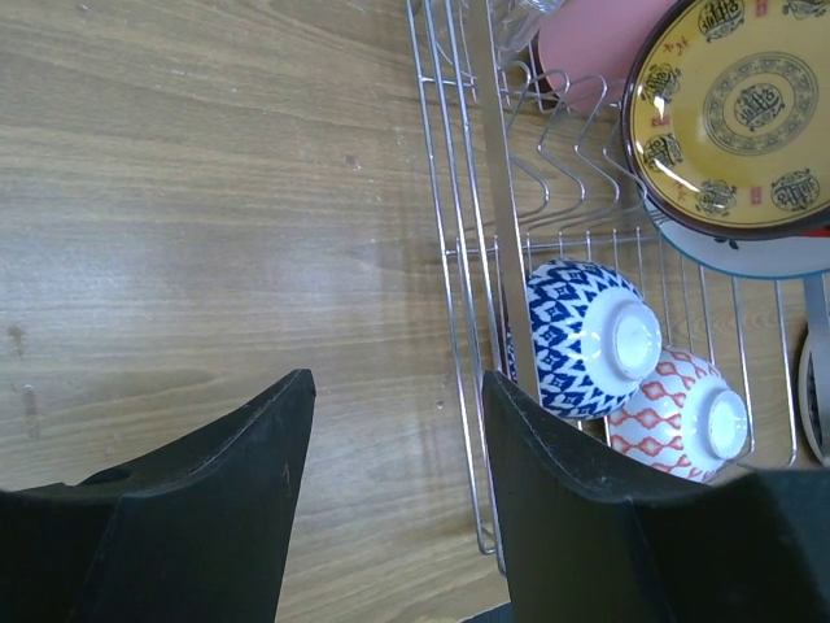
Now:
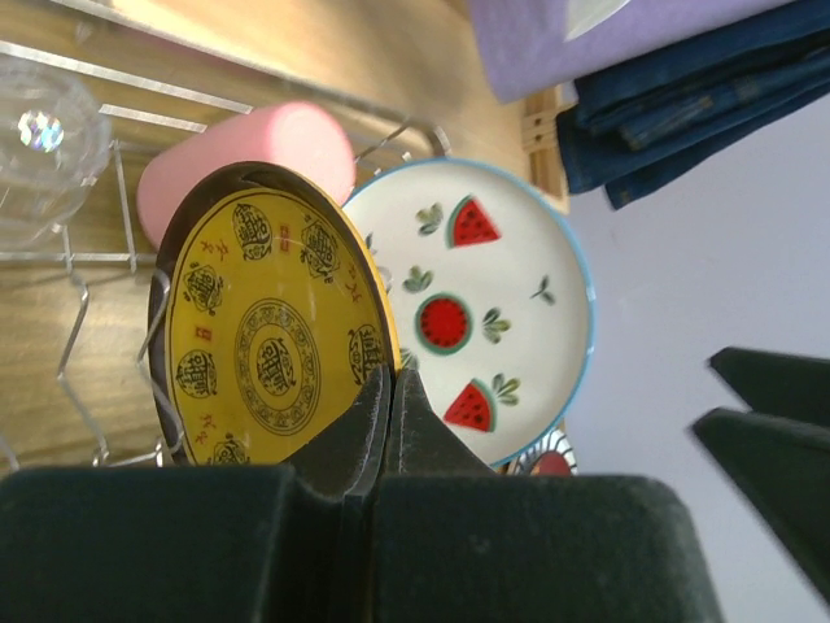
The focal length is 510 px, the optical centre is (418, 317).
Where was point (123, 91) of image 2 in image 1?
out of view
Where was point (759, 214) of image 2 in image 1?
out of view
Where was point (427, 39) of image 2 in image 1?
out of view
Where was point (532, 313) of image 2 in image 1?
out of view
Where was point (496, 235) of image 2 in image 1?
out of view
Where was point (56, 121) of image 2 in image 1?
out of view
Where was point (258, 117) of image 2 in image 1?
out of view
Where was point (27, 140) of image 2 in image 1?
out of view
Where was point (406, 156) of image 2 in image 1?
hidden
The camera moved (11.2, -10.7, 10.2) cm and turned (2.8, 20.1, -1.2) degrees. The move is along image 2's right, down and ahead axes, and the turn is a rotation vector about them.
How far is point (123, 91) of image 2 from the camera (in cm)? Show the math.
Match in image 1: out of view, so can't triangulate
Depth: about 30.2 cm
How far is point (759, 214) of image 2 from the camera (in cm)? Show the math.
Match in image 1: out of view, so can't triangulate
Depth: about 64.4 cm
